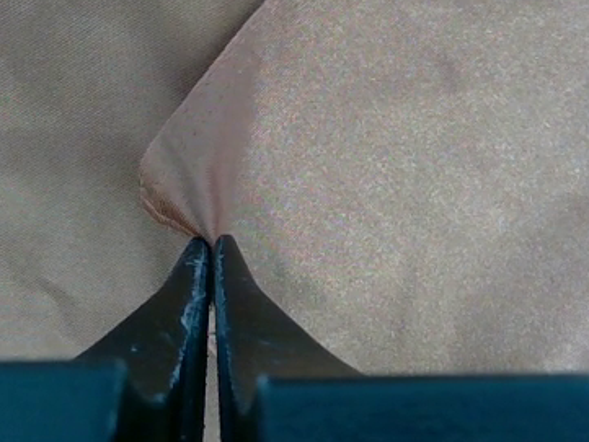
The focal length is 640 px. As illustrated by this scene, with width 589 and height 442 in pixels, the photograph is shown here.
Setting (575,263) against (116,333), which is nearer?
(116,333)

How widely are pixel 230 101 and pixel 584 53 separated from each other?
0.274 ft

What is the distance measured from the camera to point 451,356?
0.175 meters

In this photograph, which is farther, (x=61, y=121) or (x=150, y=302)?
(x=61, y=121)

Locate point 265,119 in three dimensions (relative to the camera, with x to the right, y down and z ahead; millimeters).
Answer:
(-7, -24, 150)

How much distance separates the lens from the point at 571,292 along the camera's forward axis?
0.567 feet

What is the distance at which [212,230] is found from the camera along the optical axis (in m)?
0.156

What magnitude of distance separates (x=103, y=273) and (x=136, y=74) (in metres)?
0.051

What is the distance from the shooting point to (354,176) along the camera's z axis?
0.157 meters

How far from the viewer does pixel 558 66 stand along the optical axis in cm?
15.5

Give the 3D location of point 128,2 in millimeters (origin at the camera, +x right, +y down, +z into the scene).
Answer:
(-38, -50, 140)

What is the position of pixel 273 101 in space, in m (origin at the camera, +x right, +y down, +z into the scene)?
(-0.005, -0.028, 0.149)

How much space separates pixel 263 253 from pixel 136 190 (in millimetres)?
35

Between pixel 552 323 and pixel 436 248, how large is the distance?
0.038 metres

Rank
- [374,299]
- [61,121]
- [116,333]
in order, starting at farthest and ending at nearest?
[374,299], [61,121], [116,333]

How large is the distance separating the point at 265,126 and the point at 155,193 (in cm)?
3.1

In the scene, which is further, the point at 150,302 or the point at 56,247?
the point at 56,247

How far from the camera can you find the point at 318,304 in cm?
16.6

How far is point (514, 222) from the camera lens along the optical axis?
0.542ft

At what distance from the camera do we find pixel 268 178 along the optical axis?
6.07 inches

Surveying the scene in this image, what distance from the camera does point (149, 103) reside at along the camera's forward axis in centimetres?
14.7

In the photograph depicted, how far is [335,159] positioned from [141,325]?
7.6 cm

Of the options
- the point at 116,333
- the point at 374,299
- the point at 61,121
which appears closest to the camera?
the point at 116,333
